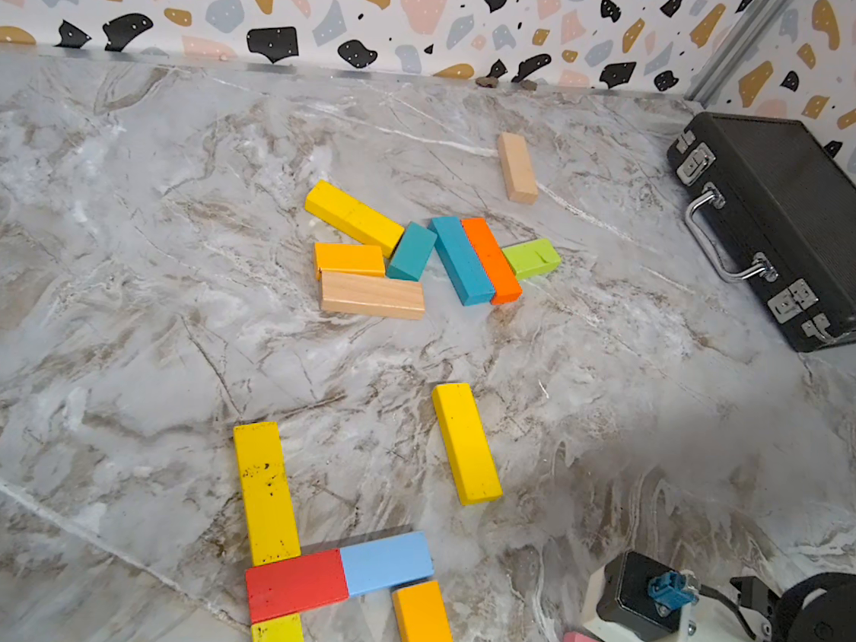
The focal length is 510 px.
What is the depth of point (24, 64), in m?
0.466
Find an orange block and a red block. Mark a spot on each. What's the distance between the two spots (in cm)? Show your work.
Orange block: pixel (477, 230), depth ≈ 50.0 cm
Red block: pixel (290, 586), depth ≈ 31.3 cm
Difference across the image ≈ 29.9 cm
Depth difference = 50.0 − 31.3 = 18.7 cm
Distance = √(difference across the image² + depth difference²) = √(29.9² + 18.7²) = 35.3 cm
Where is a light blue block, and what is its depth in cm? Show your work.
Position in the image: (381, 563)
Opposite edges: (344, 572), (429, 553)
Size in pixels = √((429 − 344)² + (572 − 553)²) = 87 px
Real size ≈ 5.9 cm
Depth = focal length × real size ÷ size in pixels = 510 × 5.9 ÷ 87 = 34.6 cm
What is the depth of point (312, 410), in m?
0.386
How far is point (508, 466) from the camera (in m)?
0.408
